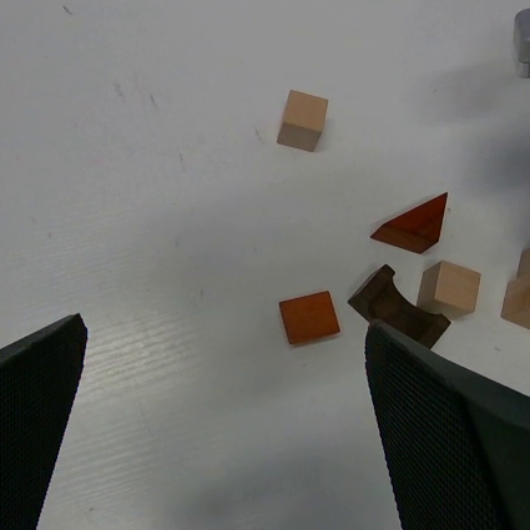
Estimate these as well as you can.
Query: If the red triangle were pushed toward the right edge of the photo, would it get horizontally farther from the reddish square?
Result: yes
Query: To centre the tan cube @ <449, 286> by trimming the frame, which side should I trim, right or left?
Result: left
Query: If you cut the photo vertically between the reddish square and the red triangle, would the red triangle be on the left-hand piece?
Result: no
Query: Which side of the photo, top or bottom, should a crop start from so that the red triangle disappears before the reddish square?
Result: top
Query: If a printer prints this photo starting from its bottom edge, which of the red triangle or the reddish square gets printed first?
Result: the reddish square
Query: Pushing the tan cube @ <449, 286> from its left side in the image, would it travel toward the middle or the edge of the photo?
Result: the edge
